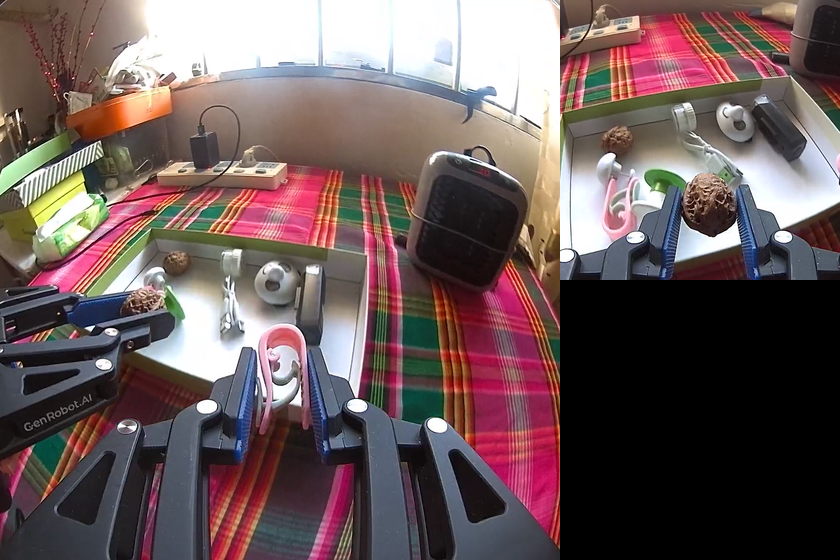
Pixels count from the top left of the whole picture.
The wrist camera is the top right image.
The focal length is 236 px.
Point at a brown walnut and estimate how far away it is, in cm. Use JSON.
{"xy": [710, 205], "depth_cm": 9.8}
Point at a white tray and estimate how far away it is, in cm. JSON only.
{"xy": [803, 190], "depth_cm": 18.8}
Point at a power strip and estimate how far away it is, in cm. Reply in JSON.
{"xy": [574, 40], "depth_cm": 31.9}
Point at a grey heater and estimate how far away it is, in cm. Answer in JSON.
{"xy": [833, 33], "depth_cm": 25.5}
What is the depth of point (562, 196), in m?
0.152
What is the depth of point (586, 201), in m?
0.167
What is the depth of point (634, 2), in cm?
45.1
